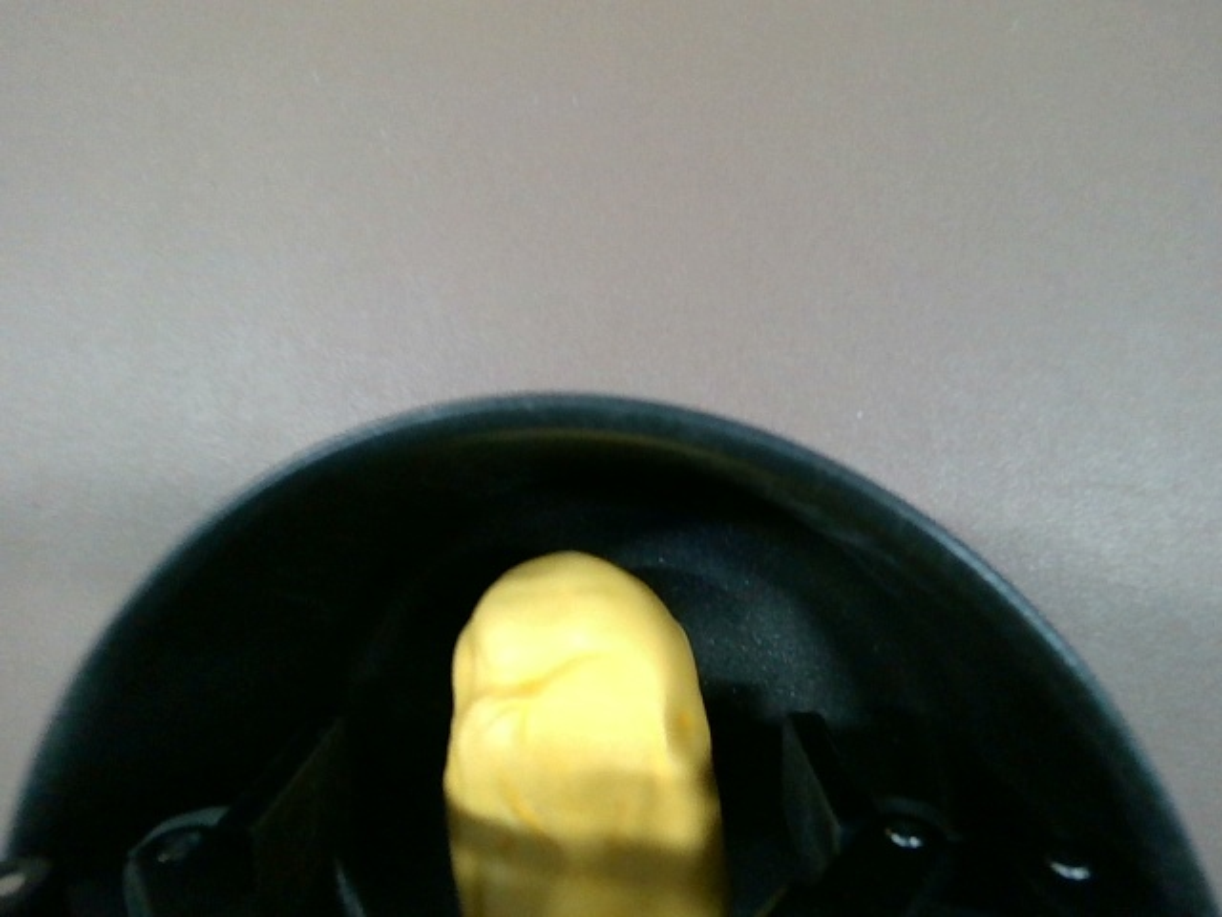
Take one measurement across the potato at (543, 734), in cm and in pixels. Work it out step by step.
Real span ~ 4.8 cm
Edge pixels: (451, 734), (709, 734)
Span in pixels = 709 - 451 = 258 px
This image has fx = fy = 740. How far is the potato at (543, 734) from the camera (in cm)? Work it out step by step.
Depth = focal length * real span / span in pixels = 740 * 4.8 / 258 = 13.8 cm
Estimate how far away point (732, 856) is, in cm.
16.9
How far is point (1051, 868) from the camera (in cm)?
9.6
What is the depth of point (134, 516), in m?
0.21
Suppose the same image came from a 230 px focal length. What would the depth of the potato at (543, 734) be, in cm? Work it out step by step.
Depth = focal length * real span / span in pixels = 230 * 4.8 / 258 = 4.3 cm
